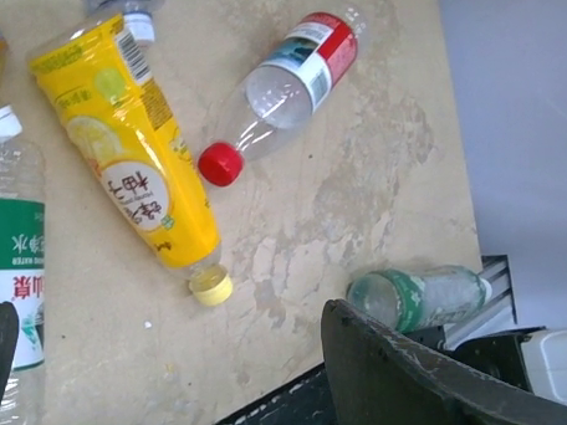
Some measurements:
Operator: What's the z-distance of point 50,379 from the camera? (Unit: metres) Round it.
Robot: ~0.33 m.
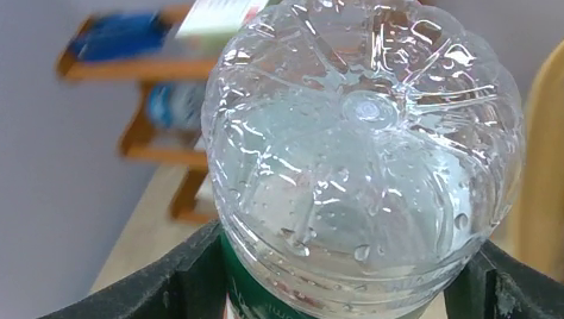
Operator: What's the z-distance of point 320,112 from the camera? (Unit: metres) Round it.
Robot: ~0.09 m.
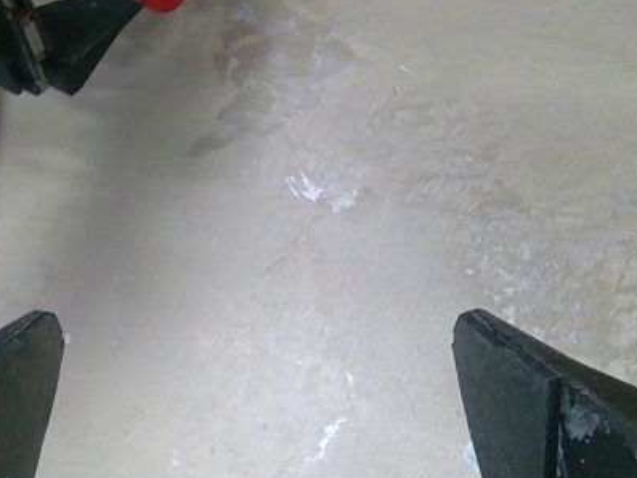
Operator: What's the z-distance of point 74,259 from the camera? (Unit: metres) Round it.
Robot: ~0.44 m.
